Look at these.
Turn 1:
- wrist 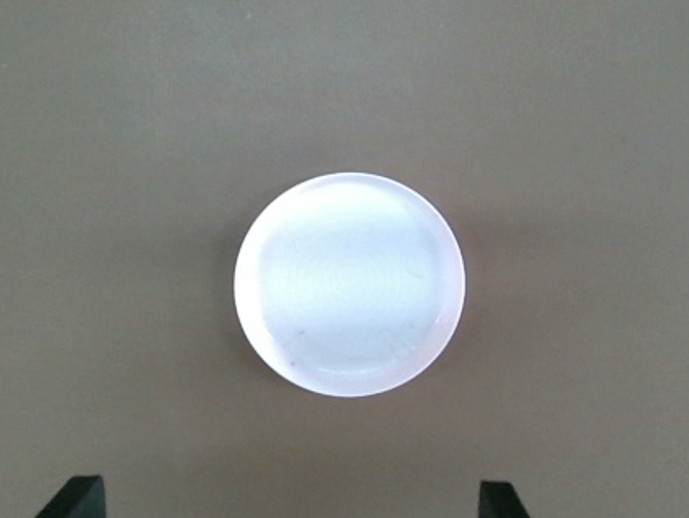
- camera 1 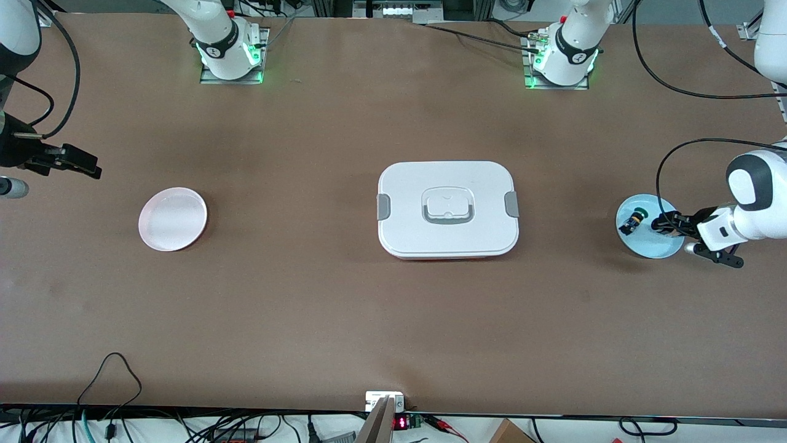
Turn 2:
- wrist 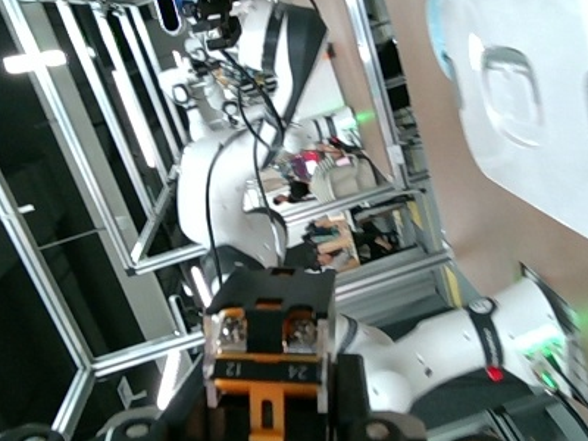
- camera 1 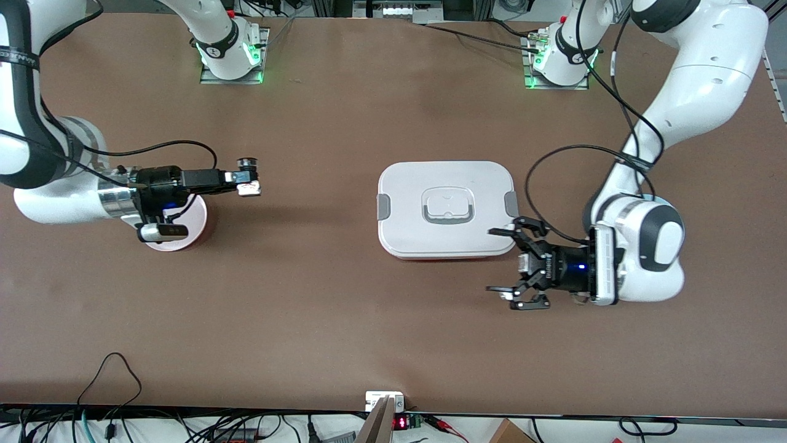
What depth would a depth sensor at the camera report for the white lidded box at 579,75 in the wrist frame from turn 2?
roughly 15.2 inches
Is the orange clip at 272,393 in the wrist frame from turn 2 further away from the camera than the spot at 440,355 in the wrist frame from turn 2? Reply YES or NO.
NO
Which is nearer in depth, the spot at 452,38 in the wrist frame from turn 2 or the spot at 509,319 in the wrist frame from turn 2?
the spot at 452,38 in the wrist frame from turn 2
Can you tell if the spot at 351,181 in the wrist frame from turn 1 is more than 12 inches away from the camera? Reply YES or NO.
YES
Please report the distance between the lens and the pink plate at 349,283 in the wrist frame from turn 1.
roughly 20.7 inches
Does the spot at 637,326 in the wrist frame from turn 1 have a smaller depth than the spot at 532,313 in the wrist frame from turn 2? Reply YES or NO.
YES
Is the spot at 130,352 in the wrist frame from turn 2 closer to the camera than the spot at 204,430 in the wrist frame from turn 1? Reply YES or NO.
NO
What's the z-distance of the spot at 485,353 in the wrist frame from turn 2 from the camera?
roughly 39.4 inches
